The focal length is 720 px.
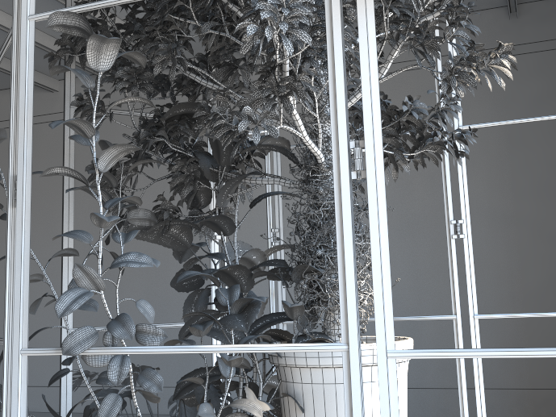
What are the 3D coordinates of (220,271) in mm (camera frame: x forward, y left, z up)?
(2965, 236, -259)

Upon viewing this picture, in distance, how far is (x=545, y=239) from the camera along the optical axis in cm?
727

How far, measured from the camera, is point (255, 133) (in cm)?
227

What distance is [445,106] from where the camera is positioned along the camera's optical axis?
3684 millimetres

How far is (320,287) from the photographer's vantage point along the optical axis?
280 cm

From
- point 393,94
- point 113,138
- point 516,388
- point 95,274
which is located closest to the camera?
point 95,274

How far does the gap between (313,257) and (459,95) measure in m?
0.83

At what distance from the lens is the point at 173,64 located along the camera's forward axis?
2.73 metres

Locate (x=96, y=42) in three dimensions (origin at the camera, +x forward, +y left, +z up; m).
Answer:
(2.07, 0.53, 0.48)

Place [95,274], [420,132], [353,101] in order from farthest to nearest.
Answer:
[420,132] → [353,101] → [95,274]

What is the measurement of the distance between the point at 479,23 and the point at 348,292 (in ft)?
21.4

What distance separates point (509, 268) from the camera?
24.2 feet

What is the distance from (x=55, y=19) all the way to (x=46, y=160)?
774 centimetres

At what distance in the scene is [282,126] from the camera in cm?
260

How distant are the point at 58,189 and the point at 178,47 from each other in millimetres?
7195

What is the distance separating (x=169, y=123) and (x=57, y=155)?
6748 mm

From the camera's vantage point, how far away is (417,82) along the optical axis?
791cm

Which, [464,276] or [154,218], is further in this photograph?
[464,276]

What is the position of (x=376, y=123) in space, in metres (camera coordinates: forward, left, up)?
(1.97, -0.27, 0.23)

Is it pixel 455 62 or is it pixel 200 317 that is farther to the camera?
pixel 200 317

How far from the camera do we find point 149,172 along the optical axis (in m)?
8.99

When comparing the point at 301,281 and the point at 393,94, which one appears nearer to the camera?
the point at 301,281

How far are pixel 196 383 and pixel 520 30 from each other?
6.12 meters
